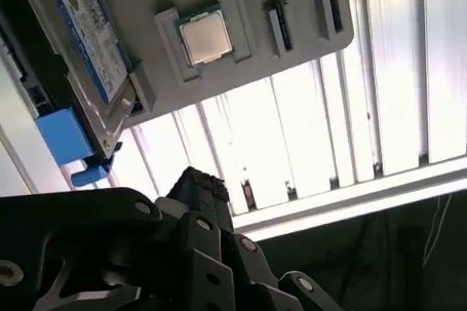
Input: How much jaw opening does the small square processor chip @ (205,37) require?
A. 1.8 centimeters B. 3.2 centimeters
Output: B.
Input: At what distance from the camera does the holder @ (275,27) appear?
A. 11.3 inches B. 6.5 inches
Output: A.
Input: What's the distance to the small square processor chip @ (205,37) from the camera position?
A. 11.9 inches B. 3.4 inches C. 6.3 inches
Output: A.
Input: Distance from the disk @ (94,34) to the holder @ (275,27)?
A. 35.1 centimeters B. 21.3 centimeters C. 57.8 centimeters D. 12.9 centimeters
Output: D.
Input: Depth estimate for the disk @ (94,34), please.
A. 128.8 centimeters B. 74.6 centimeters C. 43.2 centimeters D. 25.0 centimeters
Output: D.
